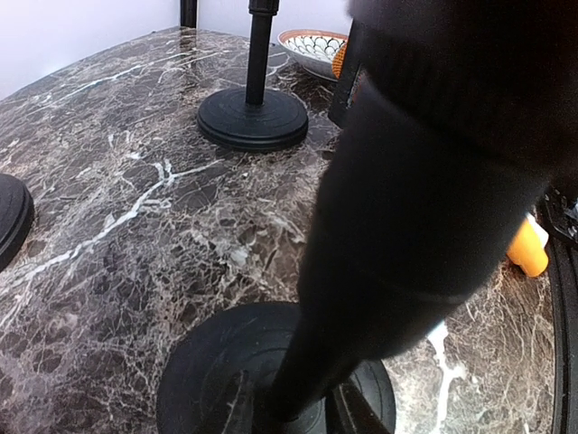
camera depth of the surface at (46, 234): 6.9 inches
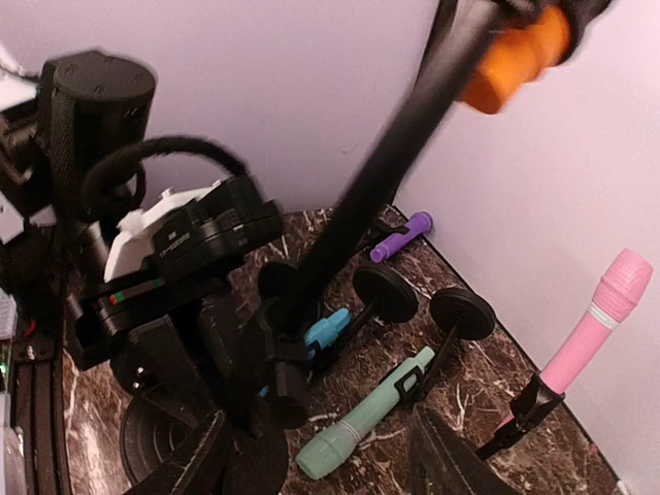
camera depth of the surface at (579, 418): 18.1 inches
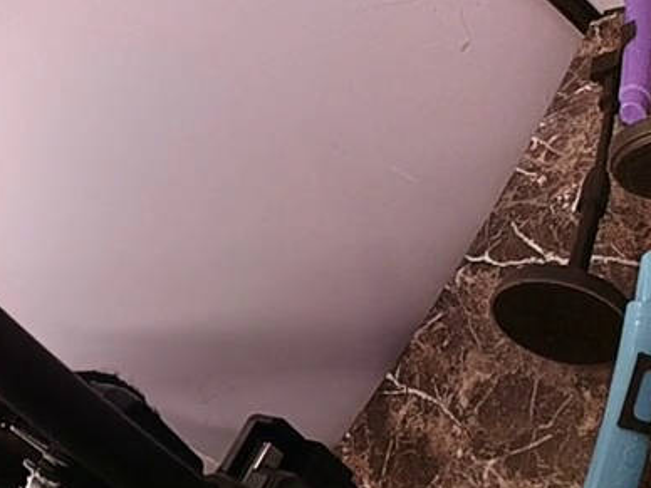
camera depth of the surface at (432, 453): 19.9 inches
